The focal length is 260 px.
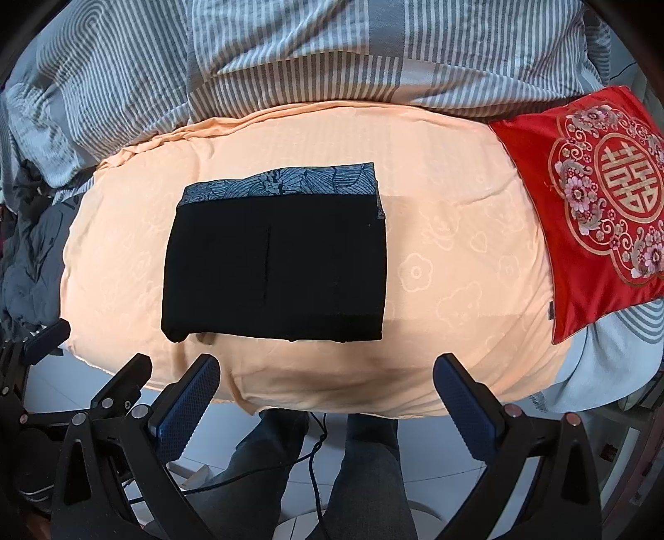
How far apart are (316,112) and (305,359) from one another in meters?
0.415

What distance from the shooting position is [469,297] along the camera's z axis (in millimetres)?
306

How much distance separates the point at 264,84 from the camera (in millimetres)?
331

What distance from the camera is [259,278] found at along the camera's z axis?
0.881ft

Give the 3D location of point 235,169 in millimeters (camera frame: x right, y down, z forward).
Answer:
(-160, -197, 392)

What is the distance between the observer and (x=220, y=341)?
336 millimetres

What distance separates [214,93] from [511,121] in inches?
21.82

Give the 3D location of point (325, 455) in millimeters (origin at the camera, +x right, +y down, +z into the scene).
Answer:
(-8, 634, 792)

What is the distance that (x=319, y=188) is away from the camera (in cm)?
26.3

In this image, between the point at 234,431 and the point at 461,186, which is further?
the point at 234,431

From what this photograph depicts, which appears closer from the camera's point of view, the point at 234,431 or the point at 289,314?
the point at 289,314

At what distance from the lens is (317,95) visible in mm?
365

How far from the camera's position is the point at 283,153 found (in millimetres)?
381

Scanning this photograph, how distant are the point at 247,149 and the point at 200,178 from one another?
0.342ft

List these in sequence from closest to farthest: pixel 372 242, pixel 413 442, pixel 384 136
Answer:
1. pixel 372 242
2. pixel 384 136
3. pixel 413 442

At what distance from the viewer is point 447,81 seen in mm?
287

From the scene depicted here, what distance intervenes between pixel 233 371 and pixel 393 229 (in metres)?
0.301

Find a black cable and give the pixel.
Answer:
[269, 467]

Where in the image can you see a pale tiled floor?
(62,395)
